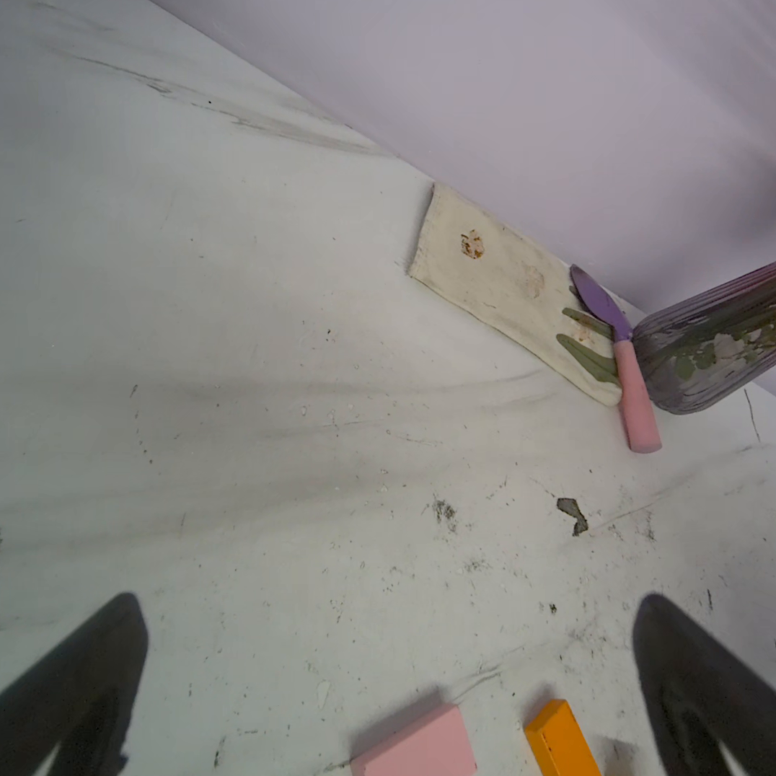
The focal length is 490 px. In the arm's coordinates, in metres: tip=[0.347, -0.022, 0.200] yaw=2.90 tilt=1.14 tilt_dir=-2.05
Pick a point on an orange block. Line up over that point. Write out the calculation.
Orange block: at (559, 745)
Going straight down, the gripper lands at: (205, 680)
Gap right in the image ≈ 0.199 m
Gap up in the image ≈ -0.027 m
Image right, in the arm's axes = (cos(yaw), sin(yaw)) = (cos(2.90), sin(2.90)) = (-0.971, 0.239)
Image up, in the arm's axes = (-sin(yaw), cos(yaw)) = (-0.239, -0.971)
Move = gap right * image right + gap up * image up = 0.199 * (-0.971, 0.239) + (-0.027) * (-0.239, -0.971) = (-0.187, 0.074) m
Target = tip + move = (0.347, -0.022) + (-0.187, 0.074) = (0.160, 0.052) m
Length of the move = sqrt((-0.187)^2 + 0.074^2) = 0.201 m
Lined up to begin with (within 0.02 m)? 0.201 >= 0.02, so no
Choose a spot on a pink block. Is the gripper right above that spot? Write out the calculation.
Pink block: at (424, 757)
Going straight down, the gripper lands at: (205, 680)
Gap right in the image ≈ 0.109 m
Gap up in the image ≈ -0.029 m
Image right, in the arm's axes = (cos(yaw), sin(yaw)) = (cos(2.90), sin(2.90)) = (-0.971, 0.239)
Image up, in the arm's axes = (-sin(yaw), cos(yaw)) = (-0.239, -0.971)
Move = gap right * image right + gap up * image up = 0.109 * (-0.971, 0.239) + (-0.029) * (-0.239, -0.971) = (-0.099, 0.054) m
Target = tip + move = (0.347, -0.022) + (-0.099, 0.054) = (0.248, 0.032) m
Length of the move = sqrt((-0.099)^2 + 0.054^2) = 0.113 m
Lined up (within 0.02 m)? 0.113 >= 0.02, so no
